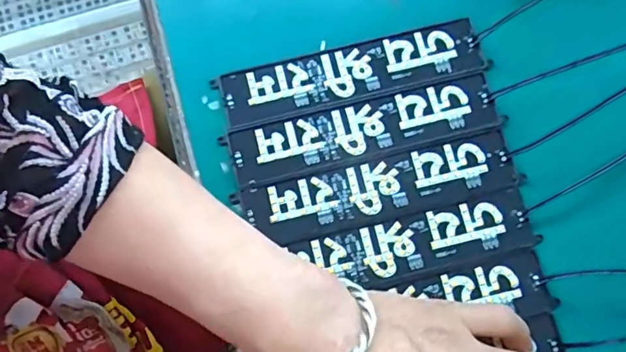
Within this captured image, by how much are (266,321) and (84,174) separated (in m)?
0.110

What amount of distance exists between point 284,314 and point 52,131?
139mm

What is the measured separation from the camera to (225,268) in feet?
0.808

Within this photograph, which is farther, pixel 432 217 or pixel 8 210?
pixel 432 217

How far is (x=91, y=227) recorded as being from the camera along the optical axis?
23.8 cm

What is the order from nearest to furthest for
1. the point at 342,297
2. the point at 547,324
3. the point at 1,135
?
the point at 1,135 → the point at 342,297 → the point at 547,324

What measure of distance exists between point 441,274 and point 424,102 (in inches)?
4.27

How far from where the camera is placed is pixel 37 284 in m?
0.332

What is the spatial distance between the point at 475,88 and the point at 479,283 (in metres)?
0.124

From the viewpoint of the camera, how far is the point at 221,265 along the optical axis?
0.810ft

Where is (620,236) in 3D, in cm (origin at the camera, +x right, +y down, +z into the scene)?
(19.1, 3.8, 31.3)

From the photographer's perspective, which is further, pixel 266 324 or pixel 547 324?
pixel 547 324

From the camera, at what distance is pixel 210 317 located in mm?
247

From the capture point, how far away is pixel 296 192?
313 millimetres

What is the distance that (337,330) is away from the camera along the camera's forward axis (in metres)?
0.252

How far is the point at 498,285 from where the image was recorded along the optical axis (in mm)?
304

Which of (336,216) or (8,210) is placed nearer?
(8,210)

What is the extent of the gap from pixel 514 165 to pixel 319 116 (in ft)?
0.415

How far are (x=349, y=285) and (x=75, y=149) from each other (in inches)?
6.15

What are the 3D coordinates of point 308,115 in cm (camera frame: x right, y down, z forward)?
(-0.3, -3.9, 32.5)

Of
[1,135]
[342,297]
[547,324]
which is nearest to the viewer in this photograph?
[1,135]

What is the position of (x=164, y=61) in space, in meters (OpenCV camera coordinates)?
(-0.099, -0.076, 0.336)

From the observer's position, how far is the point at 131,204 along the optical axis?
24.2 centimetres
